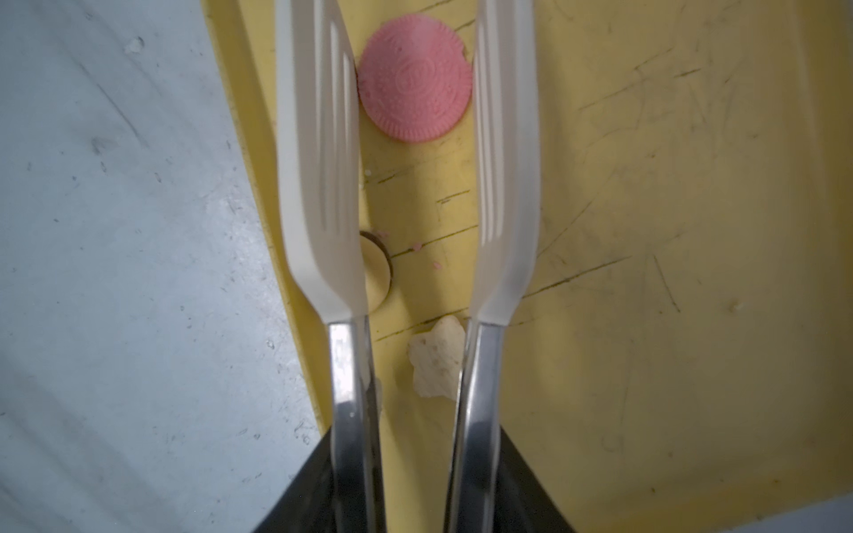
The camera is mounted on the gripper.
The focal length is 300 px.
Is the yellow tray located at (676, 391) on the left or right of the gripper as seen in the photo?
Right
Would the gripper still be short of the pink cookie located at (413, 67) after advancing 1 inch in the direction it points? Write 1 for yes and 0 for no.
1
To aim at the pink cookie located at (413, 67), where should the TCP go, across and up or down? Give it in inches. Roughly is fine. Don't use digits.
Zero inches left / four inches up
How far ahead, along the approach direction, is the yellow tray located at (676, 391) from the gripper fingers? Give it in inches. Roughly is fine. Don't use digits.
One inch
